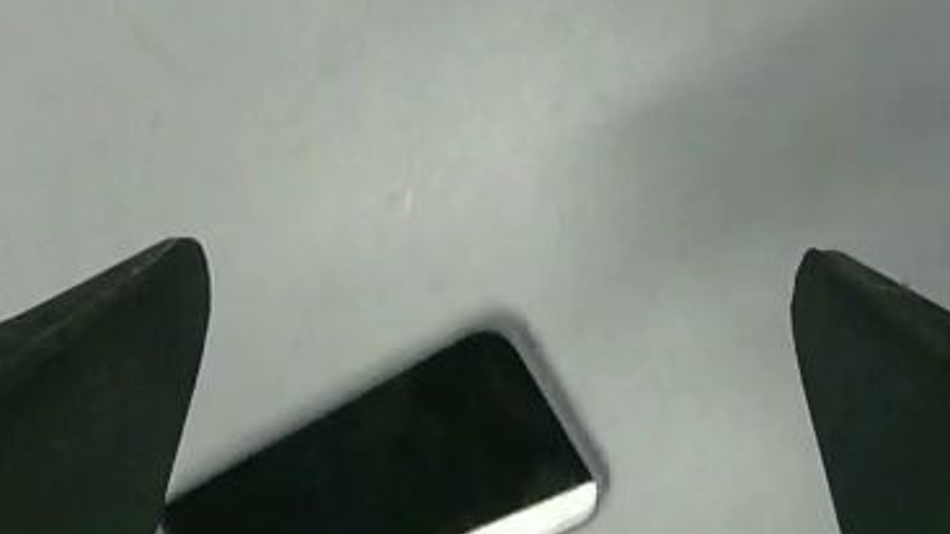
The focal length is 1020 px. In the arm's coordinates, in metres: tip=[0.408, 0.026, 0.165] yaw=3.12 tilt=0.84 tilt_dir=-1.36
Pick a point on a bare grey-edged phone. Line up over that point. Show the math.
Bare grey-edged phone: pixel (450, 470)
Where the gripper would land: (641, 169)
Offset right in the picture ≈ -0.059 m
Offset up in the picture ≈ -0.097 m
Picture right, in the arm's axes = (cos(yaw), sin(yaw)) = (cos(3.12), sin(3.12)) = (-1.000, 0.022)
Picture up, in the arm's axes = (-sin(yaw), cos(yaw)) = (-0.022, -1.000)
Move = offset right × picture right + offset up × picture up = -0.059 × (-1.000, 0.022) + (-0.097) × (-0.022, -1.000) = (0.061, 0.096) m
Goal = tip + move = (0.408, 0.026) + (0.061, 0.096) = (0.469, 0.122) m
Length of the move = √(0.061² + 0.096²) = 0.114 m
Already lined up (within 0.02 m)? 0.114 ≥ 0.02, so no
